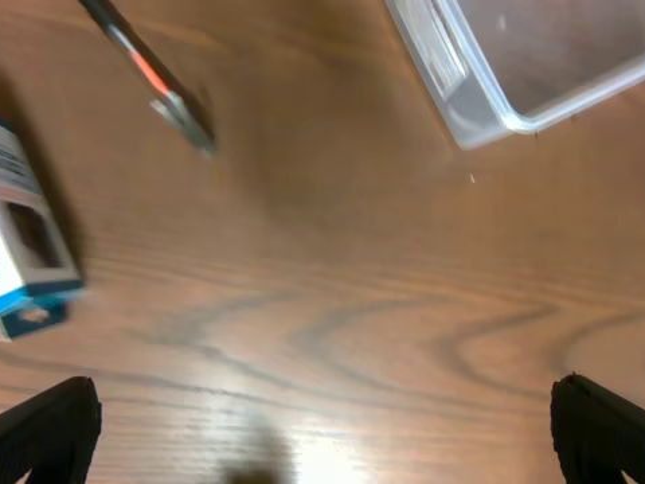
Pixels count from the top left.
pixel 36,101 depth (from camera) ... 12.8 inches.
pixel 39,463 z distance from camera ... 3.1 inches.
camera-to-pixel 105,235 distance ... 12.8 inches.
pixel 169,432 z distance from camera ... 12.9 inches.
